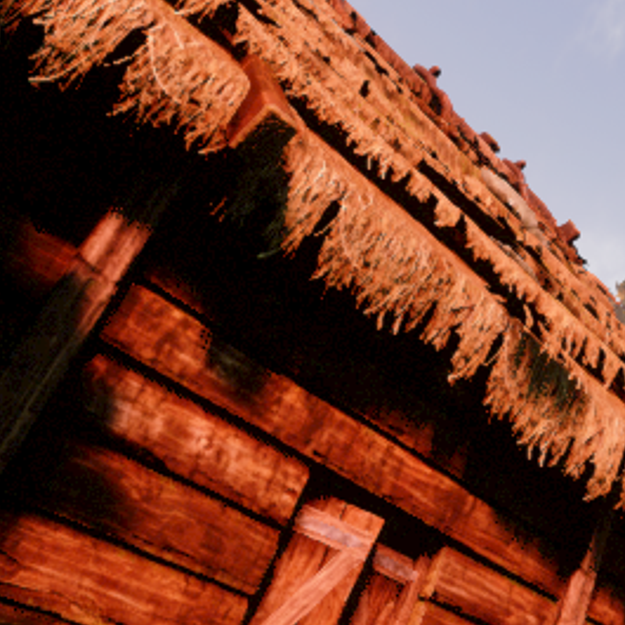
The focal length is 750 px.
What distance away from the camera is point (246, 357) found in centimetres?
405

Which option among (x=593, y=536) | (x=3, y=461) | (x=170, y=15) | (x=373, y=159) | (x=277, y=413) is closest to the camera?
(x=3, y=461)

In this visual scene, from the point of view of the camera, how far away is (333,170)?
4.02 m

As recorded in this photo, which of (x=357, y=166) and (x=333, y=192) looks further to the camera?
(x=357, y=166)

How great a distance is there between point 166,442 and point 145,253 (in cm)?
92

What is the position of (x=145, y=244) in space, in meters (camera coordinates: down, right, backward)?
(-0.33, -0.75, -3.75)

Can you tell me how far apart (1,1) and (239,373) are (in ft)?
6.35

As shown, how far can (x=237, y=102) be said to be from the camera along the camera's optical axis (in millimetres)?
3672

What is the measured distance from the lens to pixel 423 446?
4.67 m

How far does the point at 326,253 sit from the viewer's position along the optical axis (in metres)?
3.91

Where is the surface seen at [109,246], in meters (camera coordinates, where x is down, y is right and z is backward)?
(-0.30, -0.89, -3.66)

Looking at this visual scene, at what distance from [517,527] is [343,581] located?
1466mm

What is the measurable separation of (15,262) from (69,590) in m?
1.46

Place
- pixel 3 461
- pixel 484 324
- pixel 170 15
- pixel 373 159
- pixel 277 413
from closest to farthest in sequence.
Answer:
pixel 3 461, pixel 170 15, pixel 277 413, pixel 484 324, pixel 373 159

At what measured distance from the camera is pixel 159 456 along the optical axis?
12.5 ft

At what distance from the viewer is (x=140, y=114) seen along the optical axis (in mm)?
3489

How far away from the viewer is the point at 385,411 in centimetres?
454

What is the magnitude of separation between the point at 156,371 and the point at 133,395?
150mm

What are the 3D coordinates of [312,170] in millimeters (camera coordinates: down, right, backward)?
(-718, 22, -3863)

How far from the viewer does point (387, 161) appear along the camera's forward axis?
470 centimetres

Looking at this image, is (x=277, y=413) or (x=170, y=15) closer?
(x=170, y=15)

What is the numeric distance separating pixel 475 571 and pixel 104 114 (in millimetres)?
3487

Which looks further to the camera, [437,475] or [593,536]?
[593,536]
